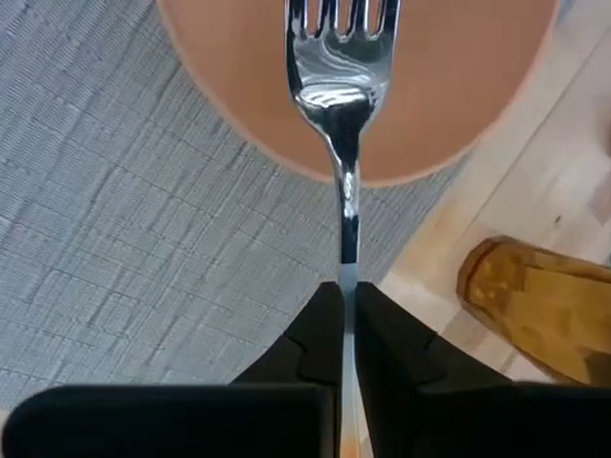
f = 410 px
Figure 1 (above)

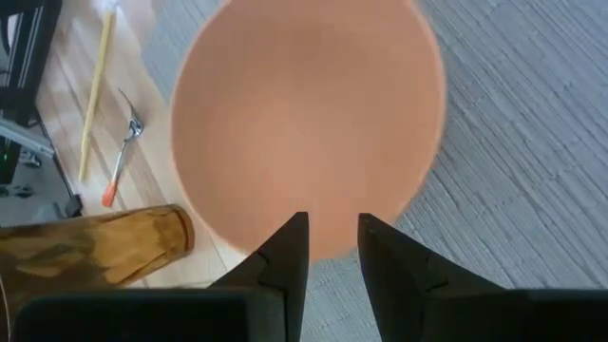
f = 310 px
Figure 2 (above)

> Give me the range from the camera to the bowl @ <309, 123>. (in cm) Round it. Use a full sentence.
The range from the camera to the bowl @ <309, 123> is 22 cm.
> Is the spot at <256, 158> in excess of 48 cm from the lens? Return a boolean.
False
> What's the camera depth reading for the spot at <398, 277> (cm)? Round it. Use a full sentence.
The spot at <398, 277> appears at a camera distance of 7 cm.
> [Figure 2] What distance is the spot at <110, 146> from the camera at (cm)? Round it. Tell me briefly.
The depth of the spot at <110, 146> is 45 cm.
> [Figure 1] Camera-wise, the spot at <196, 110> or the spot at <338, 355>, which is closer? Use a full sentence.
Between the spot at <196, 110> and the spot at <338, 355>, the lens is nearest to the spot at <338, 355>.
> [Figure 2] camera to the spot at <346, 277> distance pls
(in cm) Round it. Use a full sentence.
The distance between the lens and the spot at <346, 277> is 24 cm.
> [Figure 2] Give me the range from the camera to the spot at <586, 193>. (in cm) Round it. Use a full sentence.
In camera coordinates, the spot at <586, 193> has a depth of 15 cm.
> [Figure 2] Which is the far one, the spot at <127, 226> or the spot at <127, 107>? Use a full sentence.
Seen from the camera, of the spot at <127, 226> and the spot at <127, 107> the further one is the spot at <127, 107>.
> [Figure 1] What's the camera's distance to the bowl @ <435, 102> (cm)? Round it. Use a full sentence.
The distance between the camera and the bowl @ <435, 102> comes out to 17 cm.
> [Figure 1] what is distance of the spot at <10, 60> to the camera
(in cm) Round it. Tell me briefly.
The depth of the spot at <10, 60> is 16 cm.
